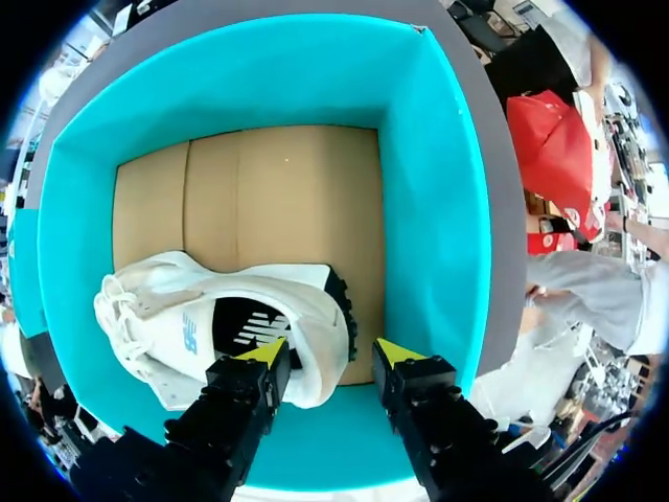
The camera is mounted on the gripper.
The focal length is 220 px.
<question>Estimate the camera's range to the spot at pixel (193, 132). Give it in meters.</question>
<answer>Roughly 0.175 m from the viewpoint.</answer>
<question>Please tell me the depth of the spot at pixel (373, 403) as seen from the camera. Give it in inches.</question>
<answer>7.2 in.</answer>
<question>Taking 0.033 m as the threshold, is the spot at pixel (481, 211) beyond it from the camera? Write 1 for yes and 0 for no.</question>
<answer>1</answer>
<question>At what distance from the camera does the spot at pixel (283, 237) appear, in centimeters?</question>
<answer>Around 20.6 cm.</answer>
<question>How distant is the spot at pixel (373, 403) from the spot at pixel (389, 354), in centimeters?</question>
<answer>The distance is about 13.6 cm.</answer>
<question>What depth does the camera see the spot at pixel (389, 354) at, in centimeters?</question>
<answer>That's 9.3 cm.</answer>
